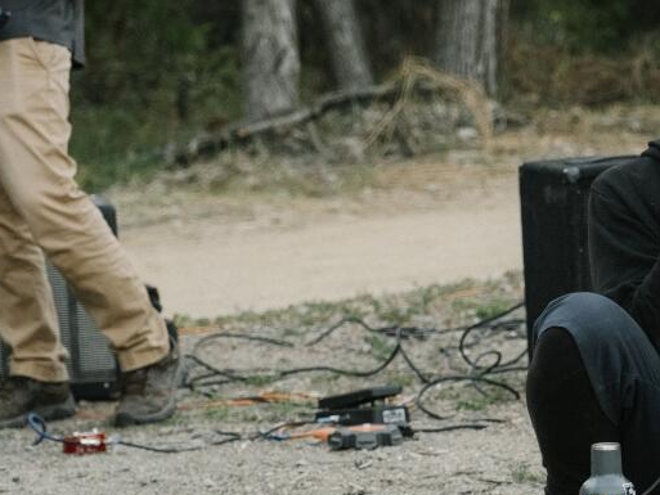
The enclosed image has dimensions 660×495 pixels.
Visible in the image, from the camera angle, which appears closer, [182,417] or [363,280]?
[182,417]

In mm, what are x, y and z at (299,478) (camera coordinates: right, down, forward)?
(-88, 674, 5685)

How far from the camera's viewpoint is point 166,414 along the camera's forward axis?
6656 millimetres

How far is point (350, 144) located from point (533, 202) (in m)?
8.41

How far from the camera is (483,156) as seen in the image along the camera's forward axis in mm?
14275

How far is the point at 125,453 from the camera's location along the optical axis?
6236 mm

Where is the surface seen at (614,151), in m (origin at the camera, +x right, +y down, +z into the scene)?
(2.15, -0.73, 14.50)

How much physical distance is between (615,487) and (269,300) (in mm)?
5653

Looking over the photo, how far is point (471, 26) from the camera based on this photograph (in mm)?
16514

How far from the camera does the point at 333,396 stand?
264 inches

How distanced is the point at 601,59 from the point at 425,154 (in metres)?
5.33

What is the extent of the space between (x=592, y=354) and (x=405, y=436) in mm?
2177

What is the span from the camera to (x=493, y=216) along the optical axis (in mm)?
11914

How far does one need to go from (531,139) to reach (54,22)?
898cm

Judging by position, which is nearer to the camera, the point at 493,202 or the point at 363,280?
the point at 363,280

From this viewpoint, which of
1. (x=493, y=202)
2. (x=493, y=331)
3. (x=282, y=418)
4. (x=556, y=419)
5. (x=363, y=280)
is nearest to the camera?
(x=556, y=419)

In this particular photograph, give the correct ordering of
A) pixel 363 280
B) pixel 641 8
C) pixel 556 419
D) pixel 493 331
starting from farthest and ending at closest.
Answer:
pixel 641 8
pixel 363 280
pixel 493 331
pixel 556 419

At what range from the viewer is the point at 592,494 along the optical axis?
12.7ft

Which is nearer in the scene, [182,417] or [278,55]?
[182,417]

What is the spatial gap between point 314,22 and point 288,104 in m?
3.54

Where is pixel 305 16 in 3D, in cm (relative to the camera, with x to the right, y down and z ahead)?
(-24, -222, 1850)

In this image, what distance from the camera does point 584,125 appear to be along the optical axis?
1587cm

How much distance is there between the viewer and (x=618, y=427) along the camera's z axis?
416cm
